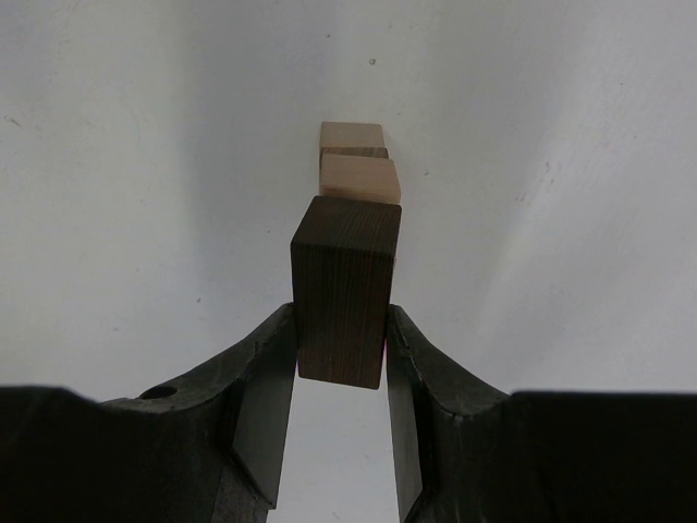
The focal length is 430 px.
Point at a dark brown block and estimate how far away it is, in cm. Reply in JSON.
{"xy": [344, 242], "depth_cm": 12.3}
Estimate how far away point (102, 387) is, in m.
0.338
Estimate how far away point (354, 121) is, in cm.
21.5
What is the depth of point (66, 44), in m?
0.190
